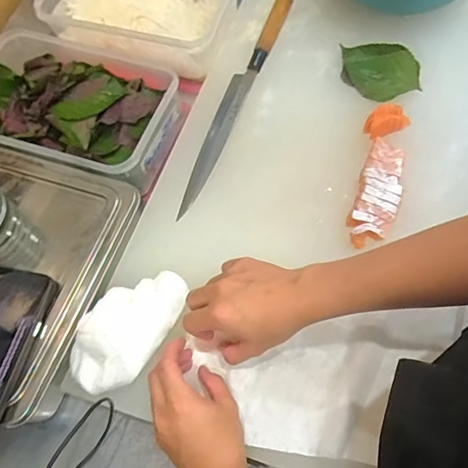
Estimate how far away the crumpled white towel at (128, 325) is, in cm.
45.6
